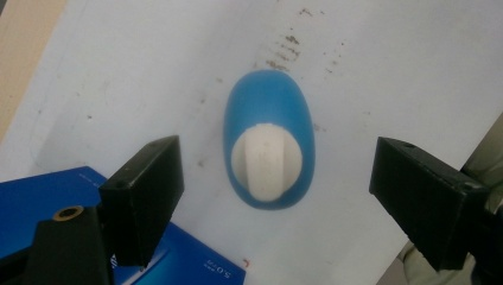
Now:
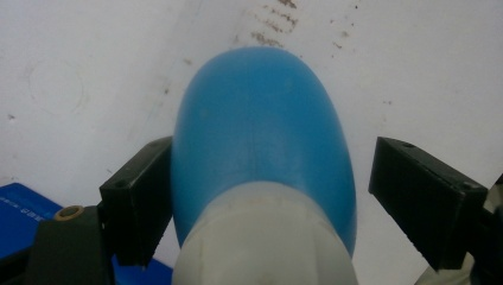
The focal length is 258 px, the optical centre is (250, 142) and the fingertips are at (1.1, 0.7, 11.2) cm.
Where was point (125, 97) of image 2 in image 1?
[172, 105]
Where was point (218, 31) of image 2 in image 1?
[242, 59]
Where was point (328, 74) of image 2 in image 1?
[321, 91]
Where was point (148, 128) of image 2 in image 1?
[188, 127]
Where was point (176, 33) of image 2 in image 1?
[212, 60]
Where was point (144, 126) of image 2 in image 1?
[185, 126]
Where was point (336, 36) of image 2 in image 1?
[328, 64]
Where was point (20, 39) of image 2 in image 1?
[102, 63]
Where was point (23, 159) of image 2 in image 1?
[94, 149]
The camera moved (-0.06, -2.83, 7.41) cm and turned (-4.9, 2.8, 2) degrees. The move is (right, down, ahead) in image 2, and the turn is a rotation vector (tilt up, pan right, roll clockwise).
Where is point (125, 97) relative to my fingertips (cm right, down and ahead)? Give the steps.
Match in image 1: (172, 105)
Lens distortion: small
With the camera's turn undone = (172, 105) rotated by (4.9, -2.8, -2) degrees = (155, 84)
Shift in x = 155 − 125 = 30 px
Pixels from centre = 155 − 250 = -95 px
Depth = (focal length × move right − pixels from centre × move ahead) / shift = (258 × (-0.06) − (-95) × 7.41) / 30 = (-15.48 − (-703.95)) / 30 = 688.47 / 30 = 22.9 cm
Right of the camera = (x − centre x) × depth / focal length = (125 − 250) × 22.9 / 258 = -11.1 cm
Down from the camera = (y − centre y) × depth / focal length = (97 − 142) × 22.9 / 258 = -4.0 cm
Offset = (right, down, depth) − fingertips = (-11.1, -4.0, 22.9) − (1.1, 0.7, 11.2) = (-12.2, -4.7, 11.7) cm
Between the fingers? no
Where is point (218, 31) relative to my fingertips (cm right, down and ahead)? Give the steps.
Match in image 1: (242, 59)
Lens distortion: small
With the camera's turn undone = (242, 59) rotated by (4.9, -2.8, -2) degrees = (225, 34)
Shift in x = 225 − 218 = 7 px, too small to triangulate
Estimated depth ≈ 21.3 cm
Right of the camera = (x − centre x) × depth / focal length = (218 − 250) × 21.3 / 258 = -2.6 cm
Down from the camera = (y − centre y) × depth / focal length = (31 − 142) × 21.3 / 258 = -9.2 cm
Offset = (right, down, depth) − fingertips = (-2.6, -9.2, 21.3) − (1.1, 0.7, 11.2) = (-3.7, -9.9, 10.1) cm
Between the fingers? no
